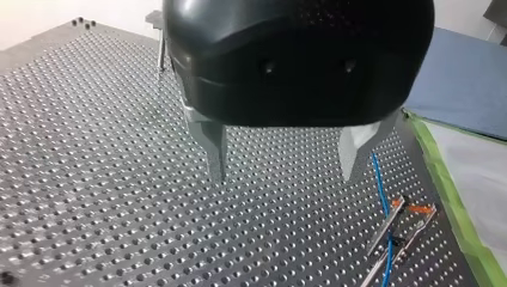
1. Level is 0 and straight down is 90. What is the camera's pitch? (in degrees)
31
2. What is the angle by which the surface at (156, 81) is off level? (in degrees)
0
